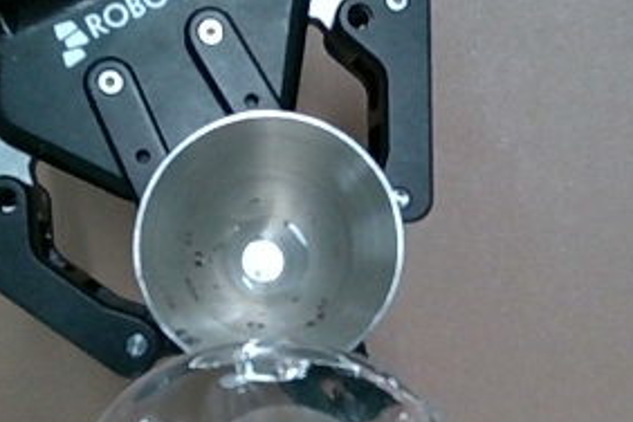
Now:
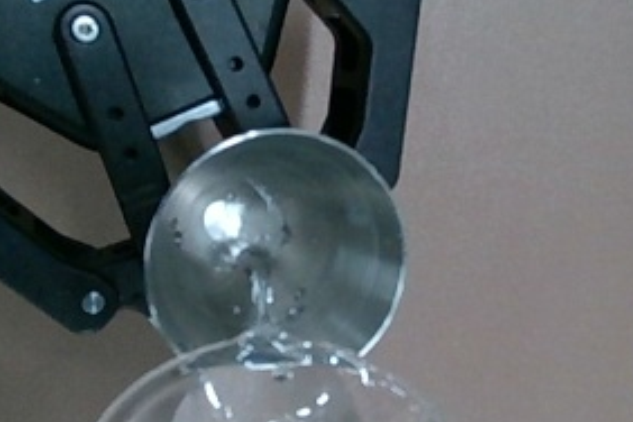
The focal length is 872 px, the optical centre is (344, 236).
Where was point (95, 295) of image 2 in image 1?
[138, 337]
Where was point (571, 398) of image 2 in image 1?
out of view
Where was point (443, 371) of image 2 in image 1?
out of view
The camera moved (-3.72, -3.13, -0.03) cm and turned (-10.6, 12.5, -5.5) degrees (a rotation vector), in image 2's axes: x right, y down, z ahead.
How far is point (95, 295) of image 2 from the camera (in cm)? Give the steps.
In image 1: (138, 337)
Lens distortion: small
Corrected for the turn = (138, 337) rotated by (10.6, -12.5, 5.5) degrees = (-79, 145)
Shift in x = -79 - 95 = -174 px
Pixels from centre = -79 - 344 = -423 px
Depth = (focal length * move right - pixels from centre * move ahead) / shift = (872 * (-3.72) - (-423) * (-0.03)) / (-174) = (-3243.84 - 12.69) / (-174) = -3256.53 / (-174) = 18.7 cm
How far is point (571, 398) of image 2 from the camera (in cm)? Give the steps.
In image 1: out of view, so can't triangulate
Estimated depth: about 32.4 cm
